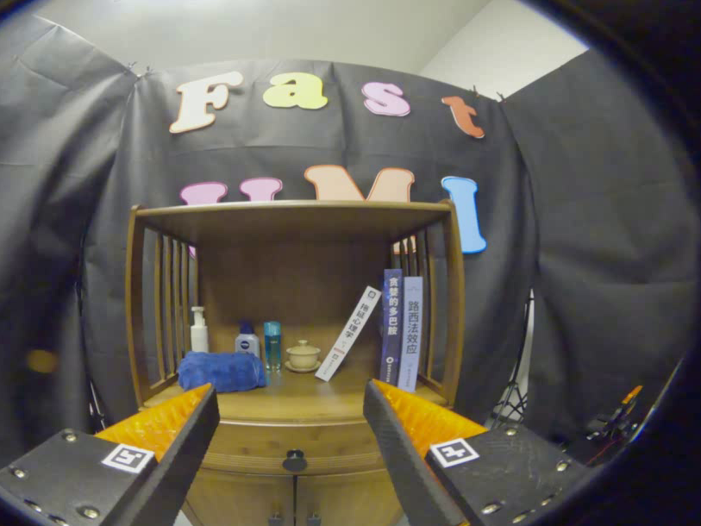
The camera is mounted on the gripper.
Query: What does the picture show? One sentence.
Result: A two-jawed gripper faces a wooden cabinet holding toiletries, a rolled cloth, a lidded cup and books, with colourful letters on the curtain behind it.
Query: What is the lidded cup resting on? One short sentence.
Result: The lidded cup is resting on a saucer.
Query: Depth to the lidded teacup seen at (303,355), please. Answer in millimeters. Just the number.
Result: 615
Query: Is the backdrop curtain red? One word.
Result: Black
